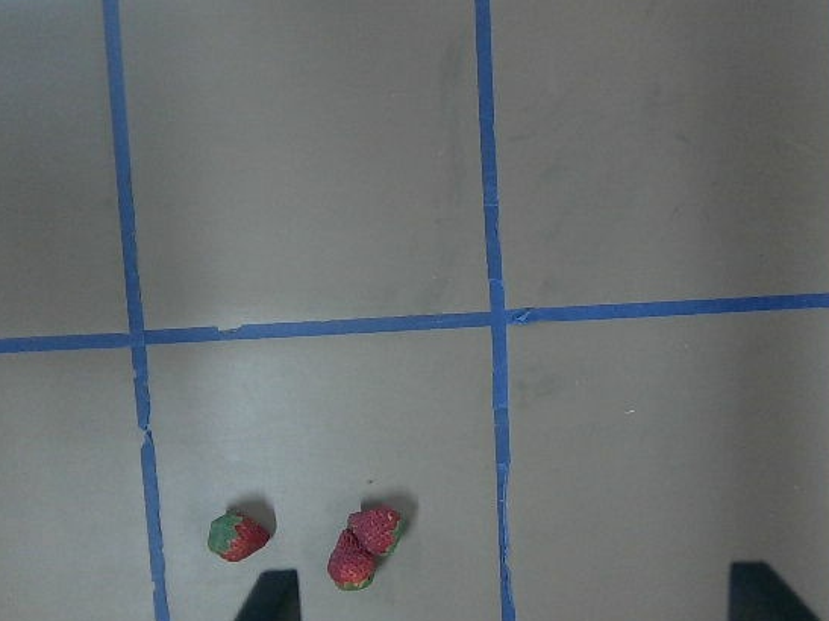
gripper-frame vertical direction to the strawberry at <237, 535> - down
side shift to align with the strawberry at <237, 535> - 0.16 m left
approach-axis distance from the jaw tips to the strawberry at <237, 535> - 0.29 m
